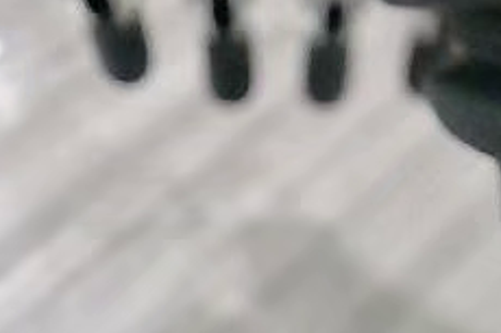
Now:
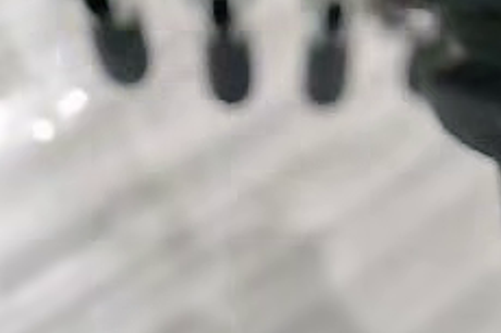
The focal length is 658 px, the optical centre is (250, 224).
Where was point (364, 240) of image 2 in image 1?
[331, 188]
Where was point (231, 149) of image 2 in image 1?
[183, 117]
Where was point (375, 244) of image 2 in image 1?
[342, 190]
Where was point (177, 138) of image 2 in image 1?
[126, 114]
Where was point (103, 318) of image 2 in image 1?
[78, 306]
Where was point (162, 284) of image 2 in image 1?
[132, 262]
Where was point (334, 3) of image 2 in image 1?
on the gripper
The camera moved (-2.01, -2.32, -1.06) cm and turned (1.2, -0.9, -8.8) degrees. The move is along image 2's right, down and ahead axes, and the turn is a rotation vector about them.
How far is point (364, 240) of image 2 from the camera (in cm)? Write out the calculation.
In image 1: (331, 188)
Lens distortion: small
With the camera's turn undone = (331, 188) rotated by (-1.2, 0.9, 8.8) degrees = (345, 215)
Parallax in y = 215 - 240 = -25 px
Pixels from centre = 215 - 224 = -9 px
Depth = (focal length × move down - pixels from centre × move ahead) / parallax = (658 × (-2.32) - (-9) × (-1.06)) / (-25) = (-1526.56 - 9.54) / (-25) = -1536.1 / (-25) = 61.4 cm
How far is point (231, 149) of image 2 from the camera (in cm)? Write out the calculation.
In image 1: (183, 117)
Lens distortion: small
With the camera's turn undone = (183, 117) rotated by (-1.2, 0.9, 8.8) degrees = (210, 123)
Parallax in y = 123 - 149 = -26 px
Pixels from centre = 123 - 224 = -101 px
Depth = (focal length × move down - pixels from centre × move ahead) / parallax = (658 × (-2.32) - (-101) × (-1.06)) / (-26) = (-1526.56 - 107.06) / (-26) = -1633.62 / (-26) = 62.8 cm
